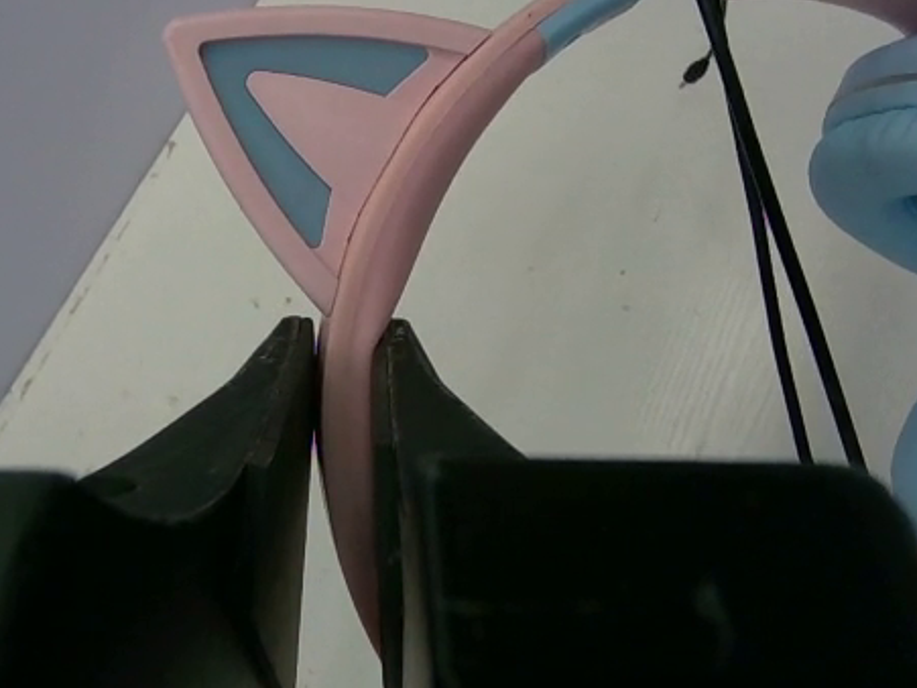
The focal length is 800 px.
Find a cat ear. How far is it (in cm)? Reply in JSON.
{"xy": [303, 96], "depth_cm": 13.5}
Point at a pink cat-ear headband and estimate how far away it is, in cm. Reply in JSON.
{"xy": [340, 119], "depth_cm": 13.4}
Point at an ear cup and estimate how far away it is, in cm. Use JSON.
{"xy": [913, 169], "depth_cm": 14.9}
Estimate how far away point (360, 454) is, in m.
0.122
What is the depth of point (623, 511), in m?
0.033
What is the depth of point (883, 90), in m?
0.155
